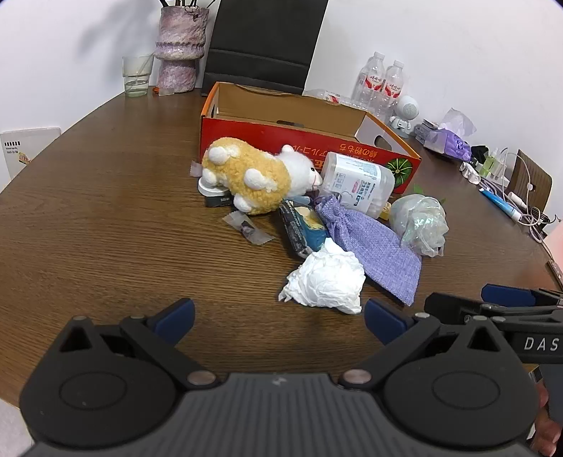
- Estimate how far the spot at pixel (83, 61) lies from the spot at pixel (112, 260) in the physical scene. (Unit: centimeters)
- 83.7 centimeters
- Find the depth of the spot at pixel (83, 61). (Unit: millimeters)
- 558 millimeters
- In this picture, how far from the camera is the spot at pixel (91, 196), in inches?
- 10.0 inches
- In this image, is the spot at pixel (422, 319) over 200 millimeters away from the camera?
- no
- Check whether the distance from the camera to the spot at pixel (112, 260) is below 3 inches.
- no
